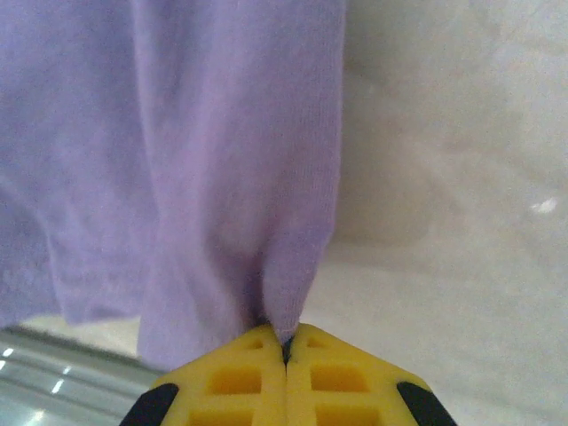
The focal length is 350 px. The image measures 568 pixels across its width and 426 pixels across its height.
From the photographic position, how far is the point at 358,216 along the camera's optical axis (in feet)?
0.34

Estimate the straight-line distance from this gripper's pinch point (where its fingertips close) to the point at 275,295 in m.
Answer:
0.01

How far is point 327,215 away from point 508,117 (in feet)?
0.16

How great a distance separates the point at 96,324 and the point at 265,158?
0.14 metres

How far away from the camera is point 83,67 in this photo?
0.10m

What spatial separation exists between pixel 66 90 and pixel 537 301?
15.4 cm

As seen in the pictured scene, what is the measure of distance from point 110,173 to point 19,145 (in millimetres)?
38

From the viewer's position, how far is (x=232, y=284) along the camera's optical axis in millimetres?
104

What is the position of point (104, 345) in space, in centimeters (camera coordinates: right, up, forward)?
(-9.4, -7.0, 18.4)

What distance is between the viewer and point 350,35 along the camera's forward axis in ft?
0.26

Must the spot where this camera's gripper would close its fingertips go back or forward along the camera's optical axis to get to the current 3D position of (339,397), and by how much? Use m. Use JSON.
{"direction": "back", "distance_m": 0.034}

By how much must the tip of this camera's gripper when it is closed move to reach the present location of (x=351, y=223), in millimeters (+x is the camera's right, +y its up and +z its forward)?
(20, 32, 12)

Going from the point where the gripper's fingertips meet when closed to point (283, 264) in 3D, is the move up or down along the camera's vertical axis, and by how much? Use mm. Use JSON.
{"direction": "up", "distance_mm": 21}

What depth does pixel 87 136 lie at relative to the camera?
11.3 centimetres

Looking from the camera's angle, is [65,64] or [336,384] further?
[65,64]

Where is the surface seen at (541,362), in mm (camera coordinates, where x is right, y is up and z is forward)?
(81, -46, 107)

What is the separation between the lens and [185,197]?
0.11 metres

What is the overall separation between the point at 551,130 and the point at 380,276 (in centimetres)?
5.9

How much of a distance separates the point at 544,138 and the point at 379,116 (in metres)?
0.04

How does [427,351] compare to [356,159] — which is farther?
[427,351]

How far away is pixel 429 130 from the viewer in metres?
0.09

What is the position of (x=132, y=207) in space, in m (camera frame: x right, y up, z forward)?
(-0.051, 0.002, 0.120)

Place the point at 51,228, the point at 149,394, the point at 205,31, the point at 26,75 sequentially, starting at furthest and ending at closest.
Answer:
the point at 51,228, the point at 26,75, the point at 205,31, the point at 149,394

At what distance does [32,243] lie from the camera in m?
0.15

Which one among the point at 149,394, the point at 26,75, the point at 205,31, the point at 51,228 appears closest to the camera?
the point at 149,394

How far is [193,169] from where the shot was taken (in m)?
0.10

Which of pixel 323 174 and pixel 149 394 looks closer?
pixel 149 394
